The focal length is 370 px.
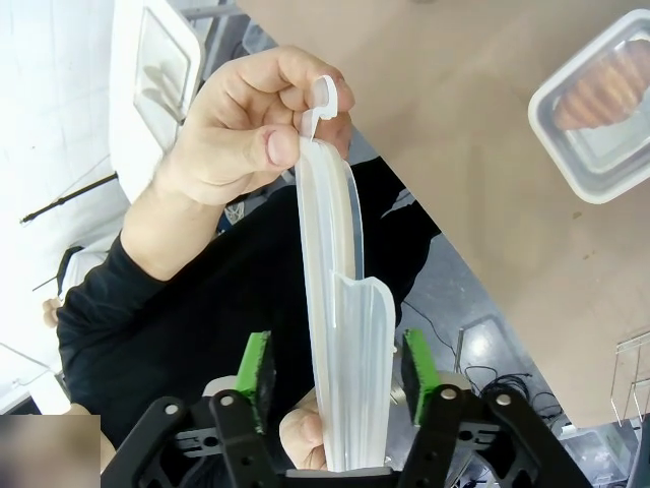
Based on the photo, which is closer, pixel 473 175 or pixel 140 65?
pixel 473 175

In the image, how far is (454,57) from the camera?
393 mm

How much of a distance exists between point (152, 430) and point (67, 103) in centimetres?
230.2

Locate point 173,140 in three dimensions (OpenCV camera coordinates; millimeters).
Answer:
(-456, -309, 1008)

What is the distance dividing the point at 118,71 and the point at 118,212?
2023mm

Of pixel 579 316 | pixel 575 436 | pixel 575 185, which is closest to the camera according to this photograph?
pixel 575 185

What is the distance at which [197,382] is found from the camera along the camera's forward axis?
1.540 ft

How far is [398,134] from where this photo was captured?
50.6 cm

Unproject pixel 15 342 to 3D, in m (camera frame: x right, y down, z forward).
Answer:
(-3.311, 1.042, 2.818)

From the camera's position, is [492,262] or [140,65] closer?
[492,262]

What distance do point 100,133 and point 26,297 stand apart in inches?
72.57

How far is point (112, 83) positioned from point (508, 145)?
141.8 cm

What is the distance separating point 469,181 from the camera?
0.464 meters

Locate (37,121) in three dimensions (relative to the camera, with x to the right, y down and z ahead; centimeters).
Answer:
(-166.1, -70.7, 156.4)

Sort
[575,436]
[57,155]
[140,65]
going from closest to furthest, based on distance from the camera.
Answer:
[140,65] → [575,436] → [57,155]

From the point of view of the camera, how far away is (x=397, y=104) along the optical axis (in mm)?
481

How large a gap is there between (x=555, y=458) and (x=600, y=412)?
60.0cm

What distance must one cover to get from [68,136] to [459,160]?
7.656ft

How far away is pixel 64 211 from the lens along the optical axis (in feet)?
7.542

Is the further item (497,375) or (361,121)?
(497,375)

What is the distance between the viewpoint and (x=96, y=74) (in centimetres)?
166.1

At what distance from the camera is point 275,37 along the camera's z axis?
56.3 centimetres

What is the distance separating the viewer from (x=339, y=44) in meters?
0.493
